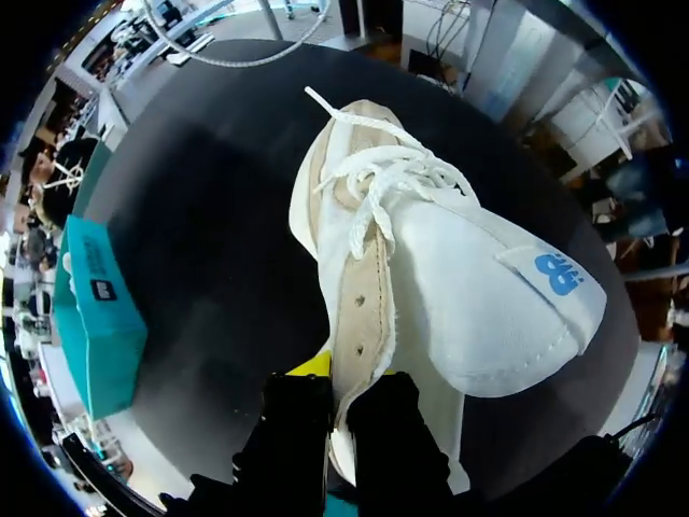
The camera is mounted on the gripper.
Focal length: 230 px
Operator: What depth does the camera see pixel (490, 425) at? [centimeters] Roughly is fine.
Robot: I'd estimate 21 cm.
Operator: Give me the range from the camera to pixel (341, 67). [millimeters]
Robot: 301 mm or so.
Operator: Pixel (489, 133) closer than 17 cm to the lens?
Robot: no
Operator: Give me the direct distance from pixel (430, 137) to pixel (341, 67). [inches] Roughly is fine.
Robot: That's roughly 9 in.
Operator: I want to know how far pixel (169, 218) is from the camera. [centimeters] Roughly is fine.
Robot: 31 cm, roughly.
